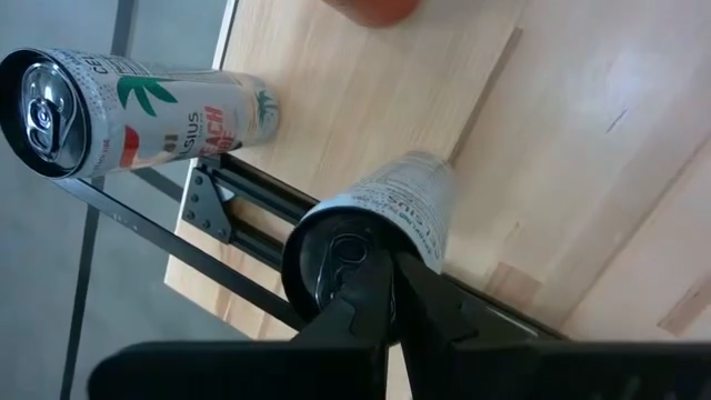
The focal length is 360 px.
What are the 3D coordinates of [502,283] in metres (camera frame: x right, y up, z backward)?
(0.125, -0.070, -0.312)

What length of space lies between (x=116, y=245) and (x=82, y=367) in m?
0.94

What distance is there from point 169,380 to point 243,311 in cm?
40.5

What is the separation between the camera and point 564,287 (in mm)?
296

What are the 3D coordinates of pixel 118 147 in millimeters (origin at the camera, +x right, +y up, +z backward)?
(-107, 25, -159)

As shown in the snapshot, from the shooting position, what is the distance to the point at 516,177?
28.7 cm

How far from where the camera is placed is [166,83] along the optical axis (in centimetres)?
18.0

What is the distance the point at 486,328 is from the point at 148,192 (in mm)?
1689

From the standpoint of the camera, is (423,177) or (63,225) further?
(63,225)

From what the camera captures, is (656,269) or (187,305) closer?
(656,269)

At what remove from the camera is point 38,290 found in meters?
1.98

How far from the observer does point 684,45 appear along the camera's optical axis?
23.4 cm

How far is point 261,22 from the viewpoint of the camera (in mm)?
272

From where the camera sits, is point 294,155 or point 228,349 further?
point 294,155

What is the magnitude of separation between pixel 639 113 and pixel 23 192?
244.6cm

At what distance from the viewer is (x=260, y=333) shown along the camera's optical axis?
0.41 metres

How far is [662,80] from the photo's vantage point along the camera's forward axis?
0.24 meters
